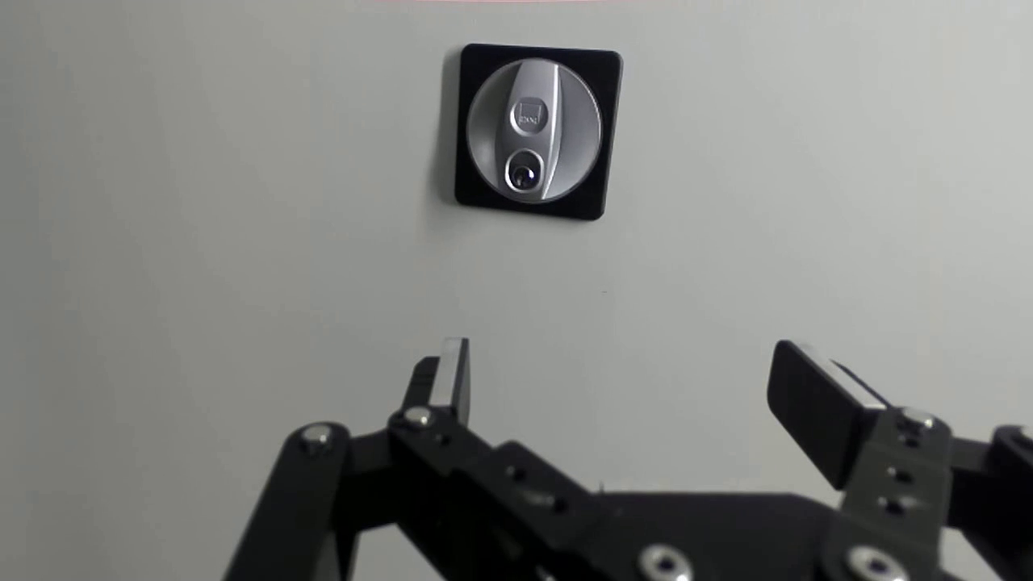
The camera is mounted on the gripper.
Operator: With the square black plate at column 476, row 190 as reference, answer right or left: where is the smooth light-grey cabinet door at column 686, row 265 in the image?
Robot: Right.
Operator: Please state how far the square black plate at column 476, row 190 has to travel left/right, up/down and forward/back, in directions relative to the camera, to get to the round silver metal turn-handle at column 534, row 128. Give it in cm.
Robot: Right by 3.4 centimeters, up by 2.9 centimeters, back by 2.9 centimeters.
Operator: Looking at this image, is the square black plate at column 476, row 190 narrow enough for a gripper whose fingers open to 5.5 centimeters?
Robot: No.
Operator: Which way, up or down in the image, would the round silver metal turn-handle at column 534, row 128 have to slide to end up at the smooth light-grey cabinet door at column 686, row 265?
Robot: Down.
